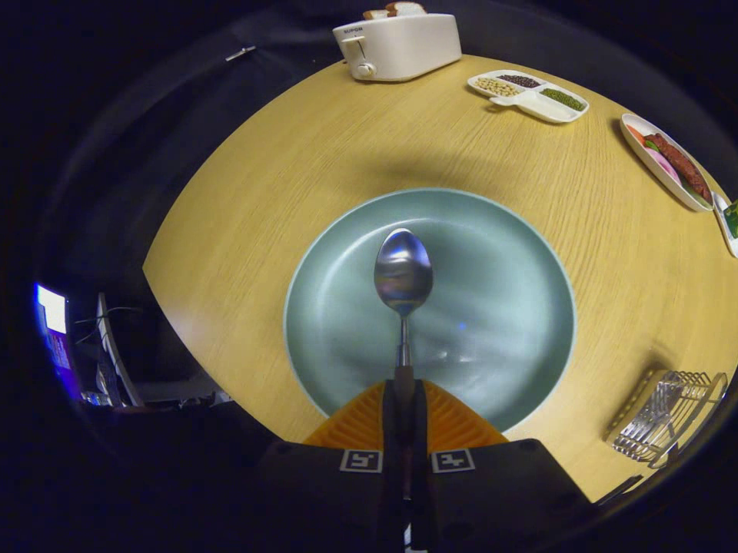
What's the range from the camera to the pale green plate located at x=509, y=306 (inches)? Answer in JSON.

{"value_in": 6.0}

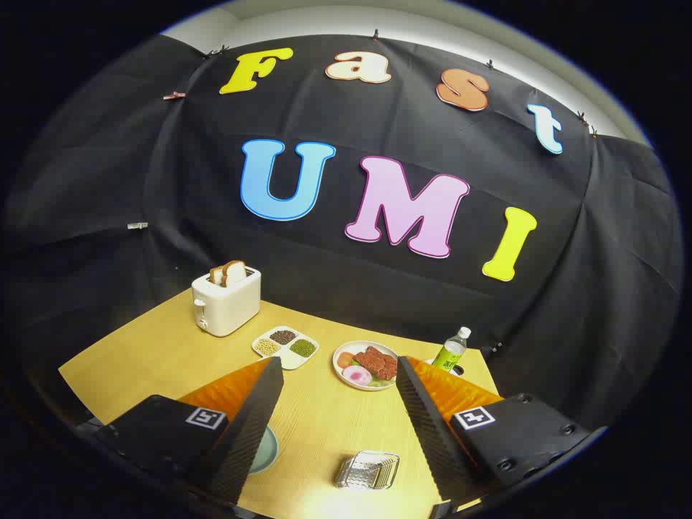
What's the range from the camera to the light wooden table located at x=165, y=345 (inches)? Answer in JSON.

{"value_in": 18.6}

